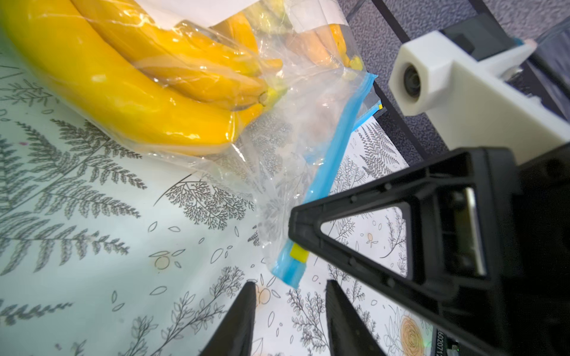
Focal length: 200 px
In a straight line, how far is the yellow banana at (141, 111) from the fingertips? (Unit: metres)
0.110m

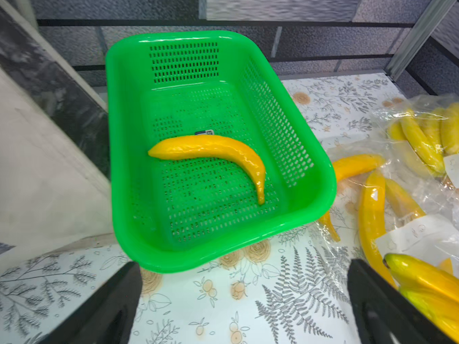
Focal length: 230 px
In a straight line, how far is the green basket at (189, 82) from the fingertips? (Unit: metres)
0.423m

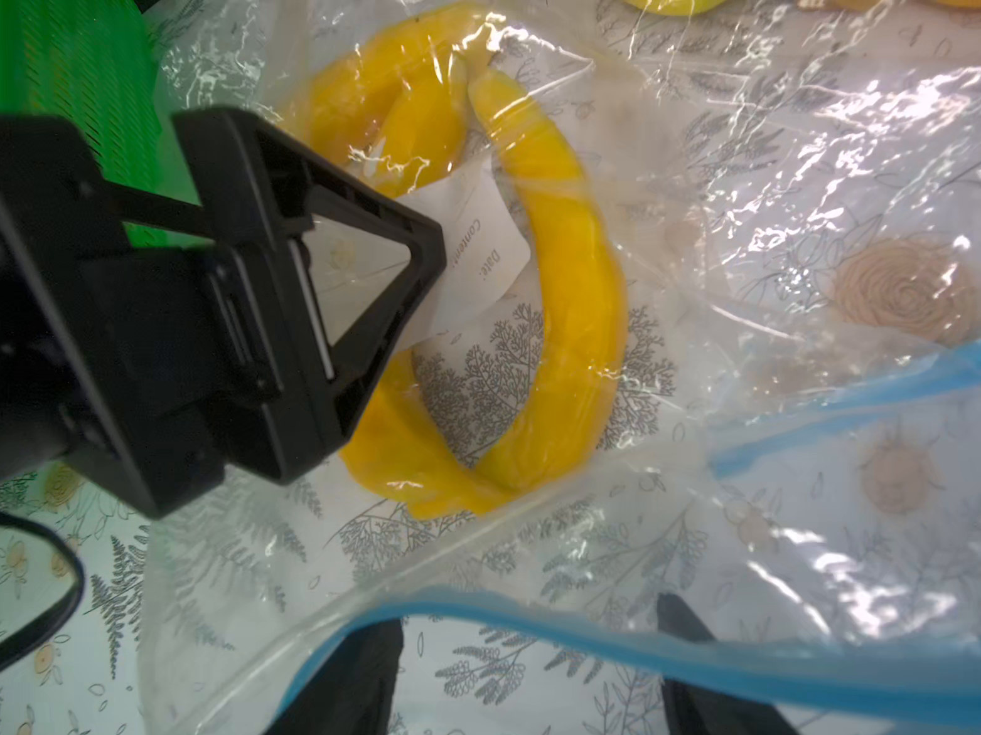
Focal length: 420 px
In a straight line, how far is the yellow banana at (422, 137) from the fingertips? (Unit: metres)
0.178m

